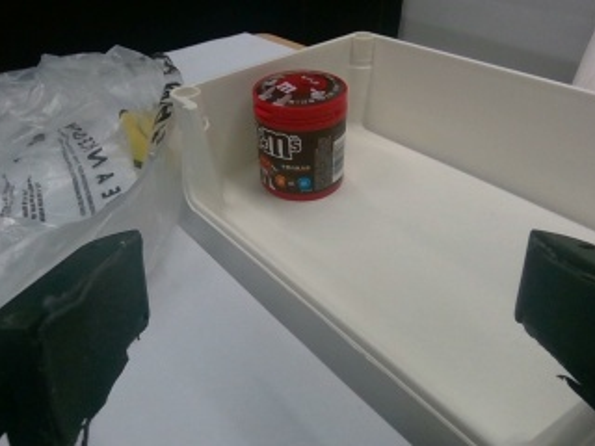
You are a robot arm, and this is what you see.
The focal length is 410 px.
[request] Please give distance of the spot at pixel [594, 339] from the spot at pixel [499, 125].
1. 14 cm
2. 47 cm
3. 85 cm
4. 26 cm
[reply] 4
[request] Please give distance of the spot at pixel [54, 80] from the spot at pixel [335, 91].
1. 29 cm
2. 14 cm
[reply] 1
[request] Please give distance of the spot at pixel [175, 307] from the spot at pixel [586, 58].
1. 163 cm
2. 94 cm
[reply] 1
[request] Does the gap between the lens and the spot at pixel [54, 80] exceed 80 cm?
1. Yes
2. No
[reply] 2
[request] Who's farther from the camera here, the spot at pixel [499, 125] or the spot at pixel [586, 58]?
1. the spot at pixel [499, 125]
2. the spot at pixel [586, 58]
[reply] 2
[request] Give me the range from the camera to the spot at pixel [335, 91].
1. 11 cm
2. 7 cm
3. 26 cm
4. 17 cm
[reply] 3
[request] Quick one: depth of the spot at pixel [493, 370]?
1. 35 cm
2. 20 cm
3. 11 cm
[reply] 2
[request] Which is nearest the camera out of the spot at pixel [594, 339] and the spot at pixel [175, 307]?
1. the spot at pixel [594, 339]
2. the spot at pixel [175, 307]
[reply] 1
